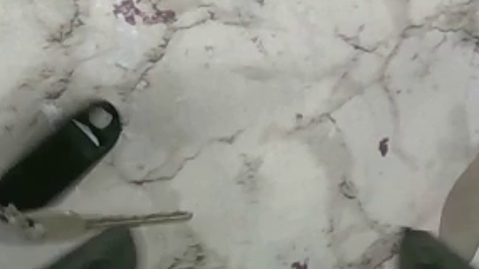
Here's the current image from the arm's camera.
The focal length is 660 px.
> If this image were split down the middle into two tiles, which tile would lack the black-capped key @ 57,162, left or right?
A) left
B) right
B
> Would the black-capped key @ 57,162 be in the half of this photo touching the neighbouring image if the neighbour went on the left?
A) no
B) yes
B
